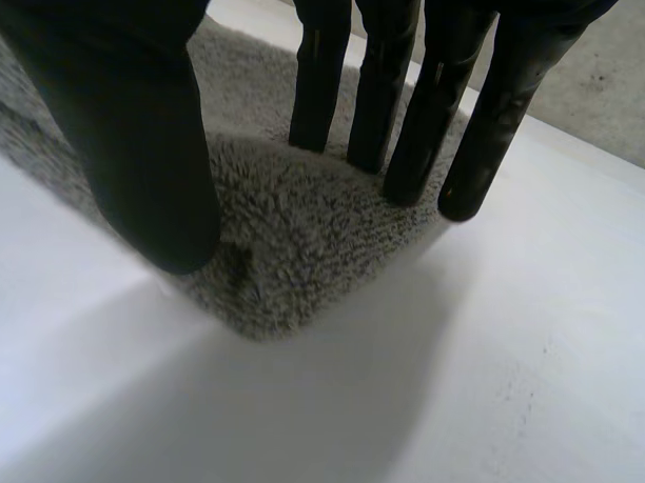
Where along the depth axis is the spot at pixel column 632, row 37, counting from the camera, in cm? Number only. 51.3
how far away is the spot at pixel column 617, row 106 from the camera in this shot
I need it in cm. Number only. 54.5
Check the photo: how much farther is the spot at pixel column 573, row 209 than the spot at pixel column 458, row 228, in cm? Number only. 5.8
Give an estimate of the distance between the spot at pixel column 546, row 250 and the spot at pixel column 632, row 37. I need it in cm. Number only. 36.1
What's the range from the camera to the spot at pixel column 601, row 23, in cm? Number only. 52.5
